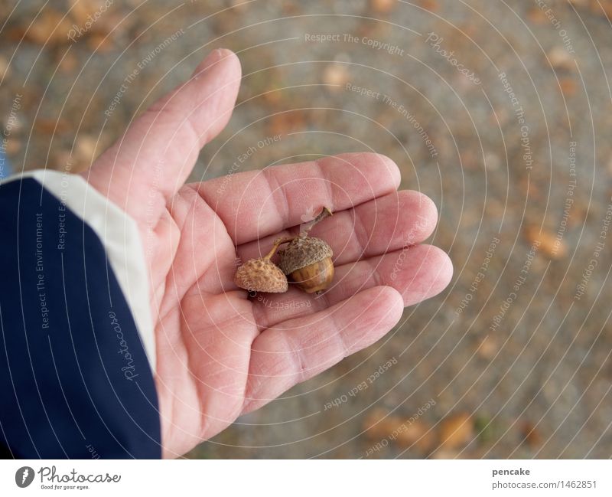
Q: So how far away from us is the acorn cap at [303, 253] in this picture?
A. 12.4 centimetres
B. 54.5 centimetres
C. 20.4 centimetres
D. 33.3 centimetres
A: D
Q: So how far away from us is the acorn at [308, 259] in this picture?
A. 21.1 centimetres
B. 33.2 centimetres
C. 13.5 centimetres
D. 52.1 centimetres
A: B
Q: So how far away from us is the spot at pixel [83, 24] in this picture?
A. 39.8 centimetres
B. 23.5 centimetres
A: A
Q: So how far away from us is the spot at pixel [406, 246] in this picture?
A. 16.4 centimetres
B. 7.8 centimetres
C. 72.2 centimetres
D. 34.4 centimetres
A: D
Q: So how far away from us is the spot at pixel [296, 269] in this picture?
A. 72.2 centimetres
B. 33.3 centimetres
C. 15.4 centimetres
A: B
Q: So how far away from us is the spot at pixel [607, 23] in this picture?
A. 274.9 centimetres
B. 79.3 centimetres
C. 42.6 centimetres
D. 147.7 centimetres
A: C
